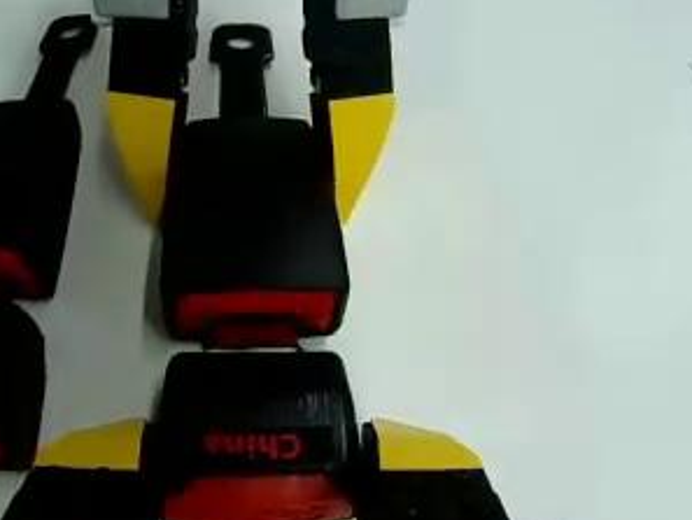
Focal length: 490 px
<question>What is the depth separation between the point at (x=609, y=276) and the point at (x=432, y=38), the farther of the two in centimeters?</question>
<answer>By about 6.0 centimeters.</answer>
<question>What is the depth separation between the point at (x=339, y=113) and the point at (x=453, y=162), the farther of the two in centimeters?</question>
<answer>By about 6.3 centimeters.</answer>
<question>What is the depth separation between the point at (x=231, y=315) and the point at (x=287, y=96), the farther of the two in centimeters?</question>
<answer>By about 7.8 centimeters.</answer>
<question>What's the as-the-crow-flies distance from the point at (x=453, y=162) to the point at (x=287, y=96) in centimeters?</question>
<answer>Approximately 7.7 centimeters.</answer>
